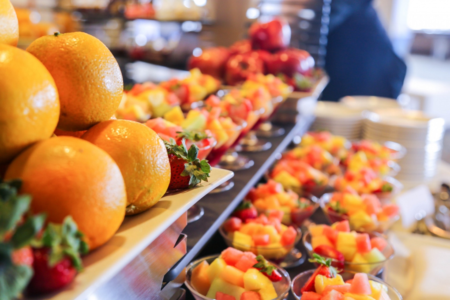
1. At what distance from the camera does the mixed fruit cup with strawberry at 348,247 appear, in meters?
0.662 m
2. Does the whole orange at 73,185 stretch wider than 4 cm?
yep
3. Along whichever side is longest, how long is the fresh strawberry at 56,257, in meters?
0.051 m
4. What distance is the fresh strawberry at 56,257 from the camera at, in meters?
0.375 m
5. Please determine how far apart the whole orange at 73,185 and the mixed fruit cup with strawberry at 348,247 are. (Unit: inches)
14.3 in
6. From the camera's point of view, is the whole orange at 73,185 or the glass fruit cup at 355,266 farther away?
the glass fruit cup
